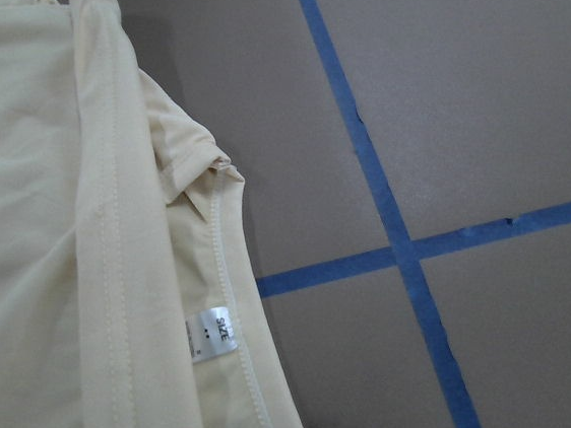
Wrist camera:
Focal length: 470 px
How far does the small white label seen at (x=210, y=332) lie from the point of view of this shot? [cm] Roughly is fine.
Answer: 20 cm
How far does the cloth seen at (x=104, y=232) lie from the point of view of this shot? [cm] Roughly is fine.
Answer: 21 cm
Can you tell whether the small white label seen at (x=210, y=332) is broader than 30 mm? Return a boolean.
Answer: False
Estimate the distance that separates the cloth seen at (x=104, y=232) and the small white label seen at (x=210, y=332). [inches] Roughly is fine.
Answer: 3 in
